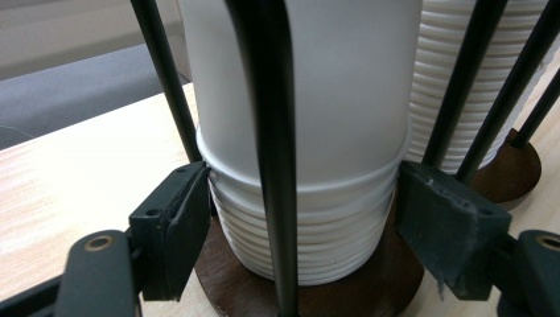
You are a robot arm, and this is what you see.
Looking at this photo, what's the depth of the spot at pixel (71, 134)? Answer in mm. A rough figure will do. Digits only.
220

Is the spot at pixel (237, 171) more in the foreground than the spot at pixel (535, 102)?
yes

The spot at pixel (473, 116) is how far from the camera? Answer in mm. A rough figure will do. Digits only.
128

